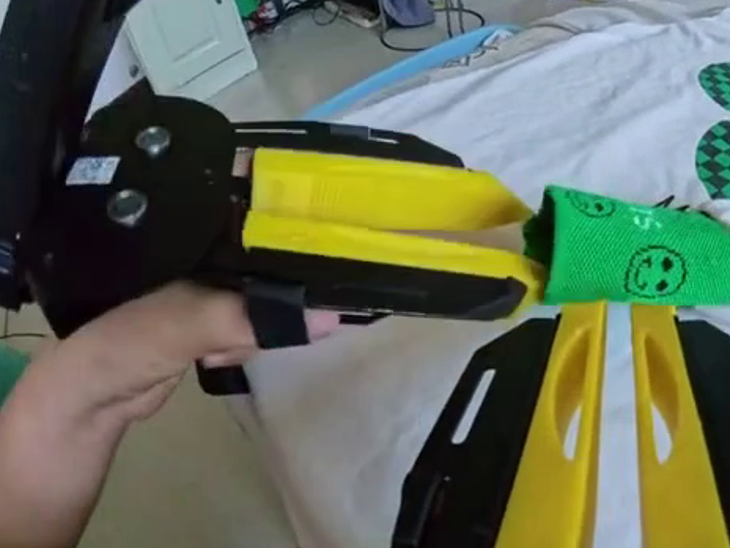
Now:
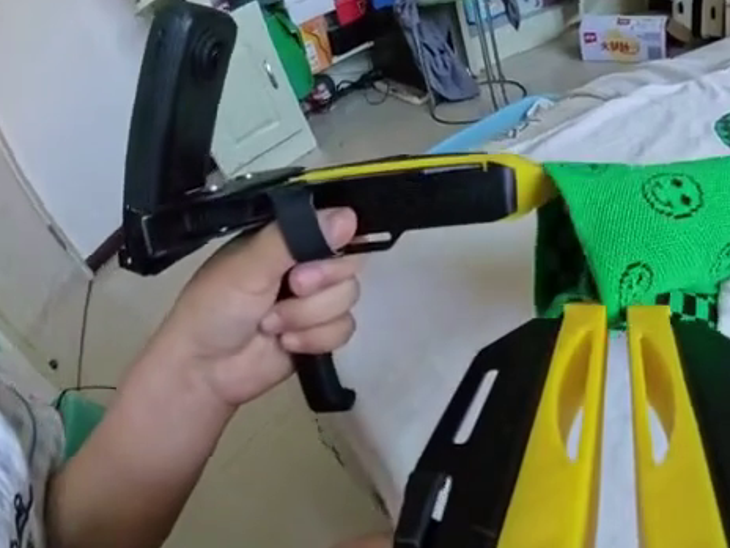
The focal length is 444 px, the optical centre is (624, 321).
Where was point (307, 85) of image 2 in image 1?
[253, 2]
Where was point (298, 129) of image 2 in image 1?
[238, 49]
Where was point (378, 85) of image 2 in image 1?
[328, 6]
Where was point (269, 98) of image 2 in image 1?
[212, 14]
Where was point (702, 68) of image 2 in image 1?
[685, 12]
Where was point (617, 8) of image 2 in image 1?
out of view
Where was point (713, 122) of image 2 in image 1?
[696, 71]
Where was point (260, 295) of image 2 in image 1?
moved
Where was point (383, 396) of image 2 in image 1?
[290, 377]
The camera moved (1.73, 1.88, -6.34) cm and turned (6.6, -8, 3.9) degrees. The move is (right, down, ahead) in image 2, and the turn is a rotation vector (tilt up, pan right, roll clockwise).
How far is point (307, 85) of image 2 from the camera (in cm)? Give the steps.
Same point in image 1: (253, 2)
Lens distortion: too large to triangulate
Estimated depth ≈ 185.1 cm
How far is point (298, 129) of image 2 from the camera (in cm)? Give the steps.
Same point in image 1: (238, 49)
Lens distortion: too large to triangulate
Estimated depth ≈ 185.4 cm
